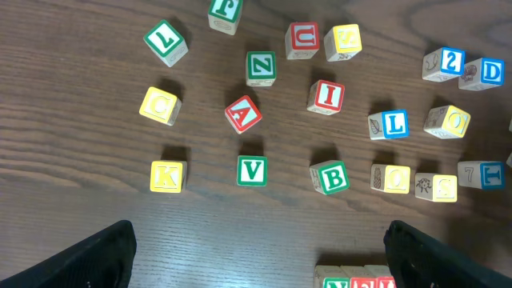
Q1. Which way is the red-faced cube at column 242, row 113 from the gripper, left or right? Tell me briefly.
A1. Left, as far as I can tell.

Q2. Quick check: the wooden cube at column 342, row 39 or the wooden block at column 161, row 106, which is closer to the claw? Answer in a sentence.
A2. The wooden block sits closer.

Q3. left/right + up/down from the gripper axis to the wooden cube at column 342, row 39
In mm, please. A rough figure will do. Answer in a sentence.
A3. Go 92 mm to the right and 51 mm up.

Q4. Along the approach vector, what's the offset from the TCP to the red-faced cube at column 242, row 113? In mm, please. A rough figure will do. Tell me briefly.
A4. 184 mm along the approach axis.

